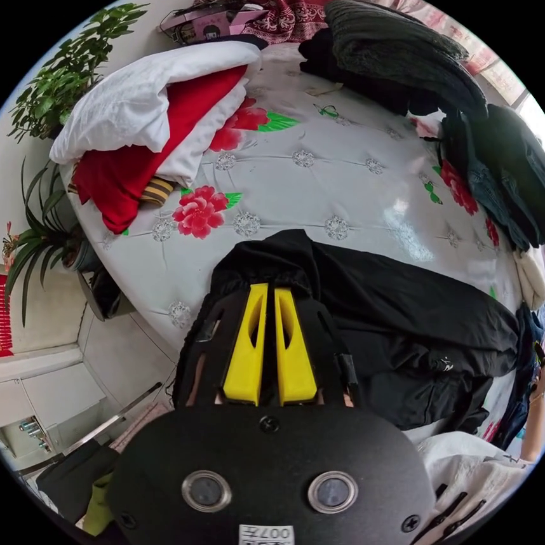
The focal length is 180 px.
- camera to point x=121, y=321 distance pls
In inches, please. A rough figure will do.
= 40
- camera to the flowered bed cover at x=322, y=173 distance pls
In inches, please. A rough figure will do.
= 10
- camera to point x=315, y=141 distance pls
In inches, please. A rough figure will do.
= 10
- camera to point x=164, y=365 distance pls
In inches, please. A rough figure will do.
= 38
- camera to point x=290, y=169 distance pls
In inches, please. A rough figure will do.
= 10
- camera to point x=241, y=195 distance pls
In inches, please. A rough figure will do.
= 9
